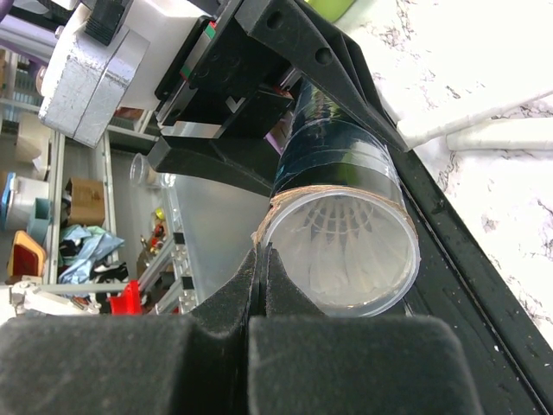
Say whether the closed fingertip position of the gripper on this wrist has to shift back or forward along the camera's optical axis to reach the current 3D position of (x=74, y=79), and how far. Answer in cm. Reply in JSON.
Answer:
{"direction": "back", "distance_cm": 2.9}

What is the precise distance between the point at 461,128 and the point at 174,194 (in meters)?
0.732

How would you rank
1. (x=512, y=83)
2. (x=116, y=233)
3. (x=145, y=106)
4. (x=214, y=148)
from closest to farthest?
(x=145, y=106) < (x=214, y=148) < (x=512, y=83) < (x=116, y=233)

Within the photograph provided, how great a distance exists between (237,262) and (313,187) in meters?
0.519

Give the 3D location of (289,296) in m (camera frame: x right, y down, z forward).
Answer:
(0.003, 0.023, 0.090)

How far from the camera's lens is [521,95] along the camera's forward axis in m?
0.270

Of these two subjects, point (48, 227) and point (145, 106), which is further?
point (48, 227)

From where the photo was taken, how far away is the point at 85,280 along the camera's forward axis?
1.829 metres

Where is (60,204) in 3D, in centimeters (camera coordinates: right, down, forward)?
(-132.8, -2.9, 204.0)

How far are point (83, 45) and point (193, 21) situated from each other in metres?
0.058

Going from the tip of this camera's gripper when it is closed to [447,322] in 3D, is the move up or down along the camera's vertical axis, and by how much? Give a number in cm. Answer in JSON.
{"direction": "down", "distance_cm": 9.4}

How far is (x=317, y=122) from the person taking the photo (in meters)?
0.192

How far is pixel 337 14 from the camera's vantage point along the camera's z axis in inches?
18.93

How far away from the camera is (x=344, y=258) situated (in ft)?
0.558

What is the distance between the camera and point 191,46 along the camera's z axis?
0.535 feet

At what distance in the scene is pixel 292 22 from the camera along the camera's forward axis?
14.9 centimetres

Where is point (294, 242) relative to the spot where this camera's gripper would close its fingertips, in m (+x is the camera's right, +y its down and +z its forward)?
(0.014, -0.003, 0.018)

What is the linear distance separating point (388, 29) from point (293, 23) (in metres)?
0.341

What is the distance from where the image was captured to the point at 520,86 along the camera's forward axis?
0.879 feet

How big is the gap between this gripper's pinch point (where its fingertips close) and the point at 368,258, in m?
0.052

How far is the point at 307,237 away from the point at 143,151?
9.527 feet

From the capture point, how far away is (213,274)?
0.696 m

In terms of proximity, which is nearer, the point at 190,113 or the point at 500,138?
the point at 190,113

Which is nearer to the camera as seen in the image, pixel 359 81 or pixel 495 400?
pixel 359 81

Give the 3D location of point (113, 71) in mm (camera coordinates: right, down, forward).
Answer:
(-60, -50, 121)

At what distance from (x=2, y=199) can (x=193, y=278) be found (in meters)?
1.857

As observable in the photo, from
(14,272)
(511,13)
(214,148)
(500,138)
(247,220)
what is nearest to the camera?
(214,148)
